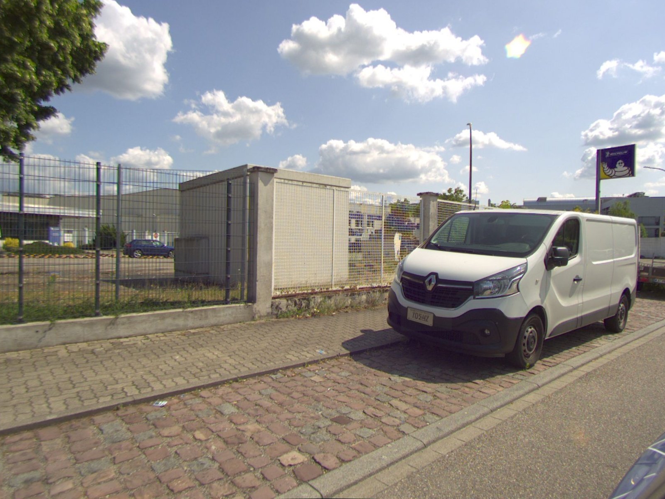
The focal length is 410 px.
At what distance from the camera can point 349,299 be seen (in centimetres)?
796

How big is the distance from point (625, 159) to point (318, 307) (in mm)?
19958

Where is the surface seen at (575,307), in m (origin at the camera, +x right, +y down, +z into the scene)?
(3.34, 0.77, 5.70)

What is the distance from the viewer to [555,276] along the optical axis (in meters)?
5.21

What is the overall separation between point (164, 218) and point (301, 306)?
2.66 m

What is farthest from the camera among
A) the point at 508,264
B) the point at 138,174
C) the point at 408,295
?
the point at 138,174

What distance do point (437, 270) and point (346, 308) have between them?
301cm

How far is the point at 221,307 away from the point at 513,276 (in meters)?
4.05

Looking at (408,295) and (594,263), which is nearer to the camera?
(408,295)

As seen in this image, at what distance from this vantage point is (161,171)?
6421mm

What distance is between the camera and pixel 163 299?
726 cm

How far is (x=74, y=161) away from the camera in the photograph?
195 inches

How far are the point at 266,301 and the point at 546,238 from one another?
417 cm

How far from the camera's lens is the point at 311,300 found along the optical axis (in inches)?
287

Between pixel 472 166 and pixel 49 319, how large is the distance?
18.2 metres

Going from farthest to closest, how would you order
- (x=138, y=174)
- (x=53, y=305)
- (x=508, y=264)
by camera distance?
(x=138, y=174)
(x=53, y=305)
(x=508, y=264)

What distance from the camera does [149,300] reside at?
23.1 ft

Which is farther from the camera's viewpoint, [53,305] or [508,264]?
[53,305]

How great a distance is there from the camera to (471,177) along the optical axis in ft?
64.0

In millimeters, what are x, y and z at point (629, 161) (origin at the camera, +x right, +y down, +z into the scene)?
(14307, -4107, 19950)

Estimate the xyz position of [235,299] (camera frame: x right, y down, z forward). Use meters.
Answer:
(-1.56, 0.77, 6.59)

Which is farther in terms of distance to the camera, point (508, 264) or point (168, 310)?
point (168, 310)

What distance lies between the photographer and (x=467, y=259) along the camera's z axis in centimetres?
519
